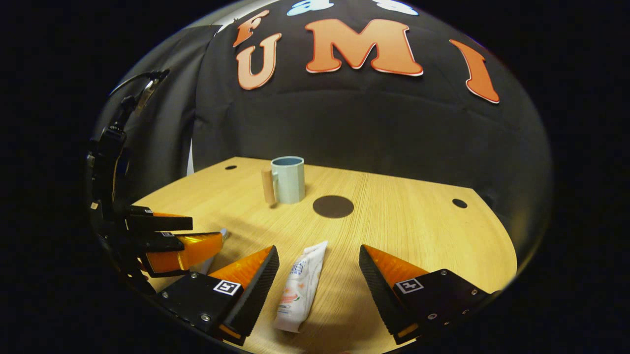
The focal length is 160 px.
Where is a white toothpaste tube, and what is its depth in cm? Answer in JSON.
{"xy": [301, 285], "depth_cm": 15.8}
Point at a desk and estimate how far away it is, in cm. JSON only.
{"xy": [418, 231], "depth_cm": 26.0}
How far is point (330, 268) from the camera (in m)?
0.203
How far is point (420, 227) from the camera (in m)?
0.271
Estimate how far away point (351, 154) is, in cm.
52.4
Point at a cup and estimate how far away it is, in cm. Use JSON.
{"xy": [288, 179], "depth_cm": 33.8}
